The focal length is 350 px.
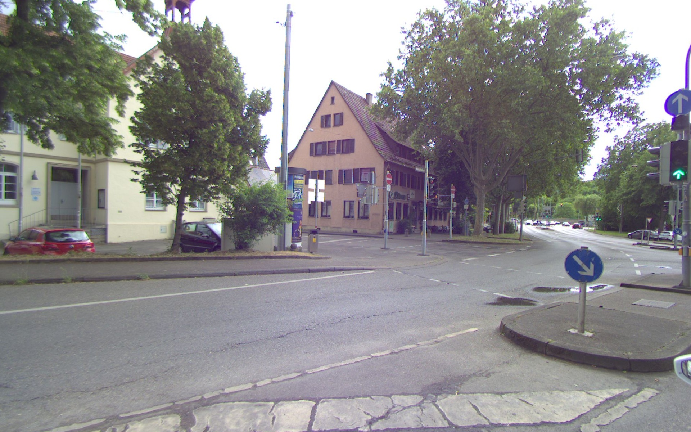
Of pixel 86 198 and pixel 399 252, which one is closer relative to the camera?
pixel 399 252

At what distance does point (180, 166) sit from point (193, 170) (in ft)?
1.14

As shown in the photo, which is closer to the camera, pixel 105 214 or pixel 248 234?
pixel 248 234

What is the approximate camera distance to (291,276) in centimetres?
860

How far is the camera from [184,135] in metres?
12.0

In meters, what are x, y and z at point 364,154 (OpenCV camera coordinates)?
(1.47, -5.72, 33.00)

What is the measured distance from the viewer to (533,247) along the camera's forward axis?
20.9m

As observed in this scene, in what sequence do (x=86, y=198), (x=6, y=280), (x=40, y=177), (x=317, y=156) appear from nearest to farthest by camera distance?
(x=6, y=280) → (x=40, y=177) → (x=86, y=198) → (x=317, y=156)

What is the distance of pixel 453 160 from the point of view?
116 ft

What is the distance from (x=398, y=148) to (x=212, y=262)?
98.2ft

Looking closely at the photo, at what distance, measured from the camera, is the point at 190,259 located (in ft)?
31.5

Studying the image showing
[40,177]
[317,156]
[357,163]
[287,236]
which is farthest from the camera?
[317,156]

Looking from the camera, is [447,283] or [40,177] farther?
[40,177]

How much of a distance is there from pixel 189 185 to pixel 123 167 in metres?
12.6

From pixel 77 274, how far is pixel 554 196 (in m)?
58.2

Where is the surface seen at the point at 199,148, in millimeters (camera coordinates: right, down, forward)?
(-4025, -1814, 9588)

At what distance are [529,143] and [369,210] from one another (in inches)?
638

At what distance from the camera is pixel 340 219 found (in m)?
34.6

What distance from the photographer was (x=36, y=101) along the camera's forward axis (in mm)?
11295

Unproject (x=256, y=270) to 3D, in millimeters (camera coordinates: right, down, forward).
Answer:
(-2328, 1254, 8968)

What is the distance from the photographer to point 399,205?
35390mm

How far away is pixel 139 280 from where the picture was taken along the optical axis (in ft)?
24.1

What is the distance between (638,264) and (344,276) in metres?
12.1
